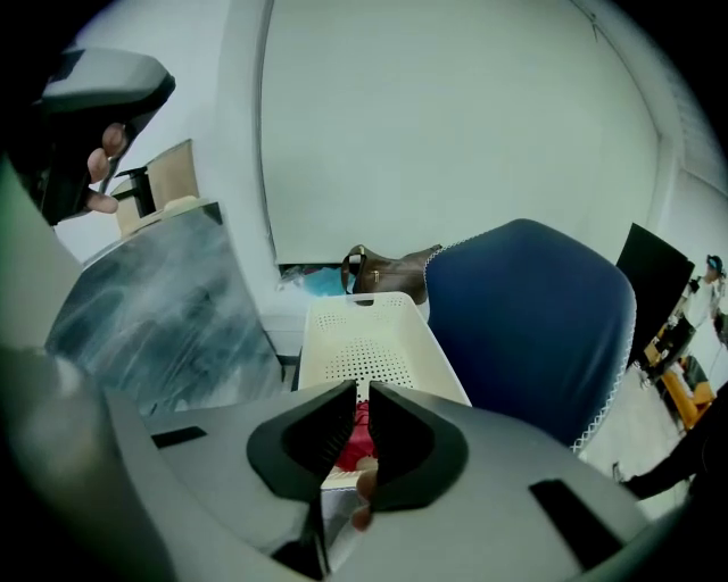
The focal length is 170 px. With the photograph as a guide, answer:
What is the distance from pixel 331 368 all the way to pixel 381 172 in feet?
2.051

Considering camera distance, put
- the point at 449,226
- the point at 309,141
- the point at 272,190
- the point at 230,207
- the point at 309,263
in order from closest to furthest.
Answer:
the point at 230,207 < the point at 309,141 < the point at 272,190 < the point at 449,226 < the point at 309,263

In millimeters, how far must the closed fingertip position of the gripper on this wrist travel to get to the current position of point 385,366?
329

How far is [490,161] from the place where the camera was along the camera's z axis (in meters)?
0.466

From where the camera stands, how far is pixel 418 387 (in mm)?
362

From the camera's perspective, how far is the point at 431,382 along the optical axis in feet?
1.047

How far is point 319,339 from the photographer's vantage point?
42.9cm

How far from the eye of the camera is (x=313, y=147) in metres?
0.445

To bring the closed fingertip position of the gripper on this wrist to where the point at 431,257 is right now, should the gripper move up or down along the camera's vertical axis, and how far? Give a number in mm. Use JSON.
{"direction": "up", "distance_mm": 148}

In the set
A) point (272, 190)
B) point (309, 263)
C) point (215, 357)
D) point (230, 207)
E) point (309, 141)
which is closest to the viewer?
point (215, 357)

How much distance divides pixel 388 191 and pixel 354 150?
18.0 cm

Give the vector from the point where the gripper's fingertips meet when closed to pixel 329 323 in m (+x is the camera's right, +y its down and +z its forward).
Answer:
(-0.088, 0.020, 0.330)

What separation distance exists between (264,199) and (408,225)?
1.826 feet

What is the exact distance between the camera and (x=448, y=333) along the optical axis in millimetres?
405

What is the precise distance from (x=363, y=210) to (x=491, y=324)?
53.6 cm

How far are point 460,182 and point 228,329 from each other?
35.96 inches

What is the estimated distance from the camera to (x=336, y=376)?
1.251 feet

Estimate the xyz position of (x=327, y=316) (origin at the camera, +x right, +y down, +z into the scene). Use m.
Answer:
(-0.098, 0.054, 0.428)

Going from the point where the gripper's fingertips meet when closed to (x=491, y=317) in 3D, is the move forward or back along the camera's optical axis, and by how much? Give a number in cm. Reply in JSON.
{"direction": "forward", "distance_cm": 17.2}

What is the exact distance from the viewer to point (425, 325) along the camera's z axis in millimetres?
349

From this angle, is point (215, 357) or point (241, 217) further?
point (241, 217)

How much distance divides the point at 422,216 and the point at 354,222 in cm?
26.1

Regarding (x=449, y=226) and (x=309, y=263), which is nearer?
(x=449, y=226)

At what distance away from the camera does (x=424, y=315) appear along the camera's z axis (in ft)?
2.161

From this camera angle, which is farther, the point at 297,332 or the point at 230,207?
the point at 297,332

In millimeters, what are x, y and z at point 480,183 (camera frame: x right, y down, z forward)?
(444, -434, 521)

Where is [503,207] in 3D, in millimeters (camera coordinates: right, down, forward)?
(591, -379, 572)
